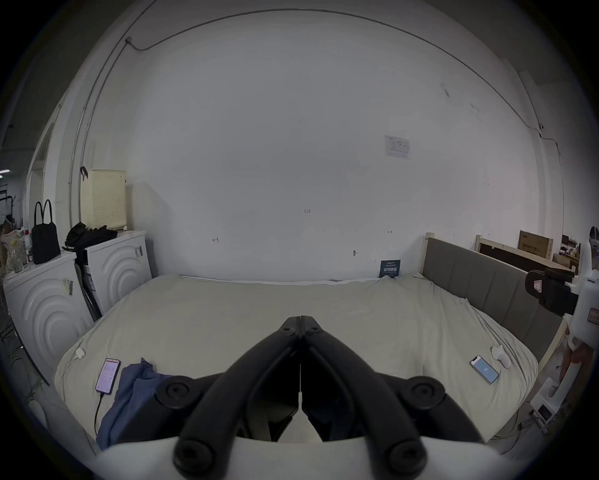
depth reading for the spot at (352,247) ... 1199 millimeters
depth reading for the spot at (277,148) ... 1060 millimeters
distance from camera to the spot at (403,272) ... 1249 millimeters
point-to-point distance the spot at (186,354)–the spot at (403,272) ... 1470 millimeters
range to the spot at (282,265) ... 1209 millimeters
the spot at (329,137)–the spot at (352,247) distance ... 768 millimeters
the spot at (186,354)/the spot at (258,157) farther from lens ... the spot at (258,157)
